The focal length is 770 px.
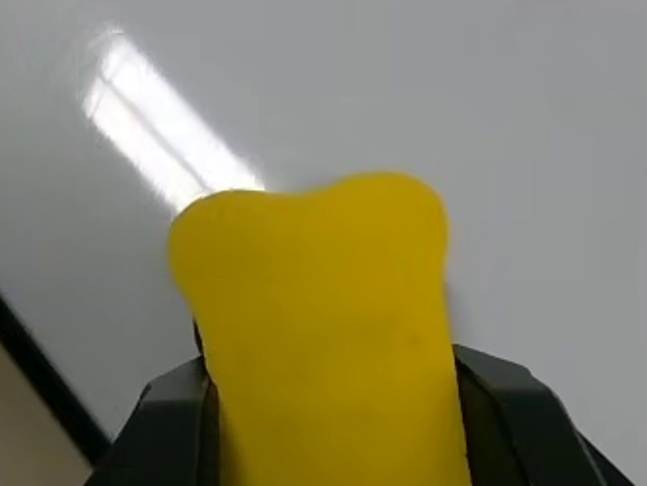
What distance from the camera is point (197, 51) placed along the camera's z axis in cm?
12.9

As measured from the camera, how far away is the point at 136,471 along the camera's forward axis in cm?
6.9

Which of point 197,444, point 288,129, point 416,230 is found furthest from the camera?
point 288,129

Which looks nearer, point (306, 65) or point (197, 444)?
point (197, 444)

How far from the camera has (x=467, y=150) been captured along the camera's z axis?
124 mm

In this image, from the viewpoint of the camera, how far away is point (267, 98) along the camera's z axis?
0.127m

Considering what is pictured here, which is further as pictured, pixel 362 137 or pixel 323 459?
pixel 362 137

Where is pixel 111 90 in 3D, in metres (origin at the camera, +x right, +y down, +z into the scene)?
(-0.035, -0.025, 0.127)

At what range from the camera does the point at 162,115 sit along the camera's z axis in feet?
0.412

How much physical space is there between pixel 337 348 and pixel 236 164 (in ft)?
0.150

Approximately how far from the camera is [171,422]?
76 millimetres

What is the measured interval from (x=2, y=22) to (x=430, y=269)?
0.286 ft

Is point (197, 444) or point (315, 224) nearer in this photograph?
point (197, 444)

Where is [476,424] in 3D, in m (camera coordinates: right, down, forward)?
(0.016, 0.020, 0.083)

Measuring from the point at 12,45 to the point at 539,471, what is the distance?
0.356 ft

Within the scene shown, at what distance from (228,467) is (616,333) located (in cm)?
6.3

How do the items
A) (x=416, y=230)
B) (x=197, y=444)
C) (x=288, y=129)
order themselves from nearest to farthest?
(x=197, y=444), (x=416, y=230), (x=288, y=129)

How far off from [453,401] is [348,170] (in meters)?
0.049

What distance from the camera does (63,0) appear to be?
132 millimetres

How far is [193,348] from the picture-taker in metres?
0.112

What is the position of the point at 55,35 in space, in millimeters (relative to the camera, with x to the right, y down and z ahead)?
(-46, -35, 130)

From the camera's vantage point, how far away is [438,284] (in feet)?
0.306
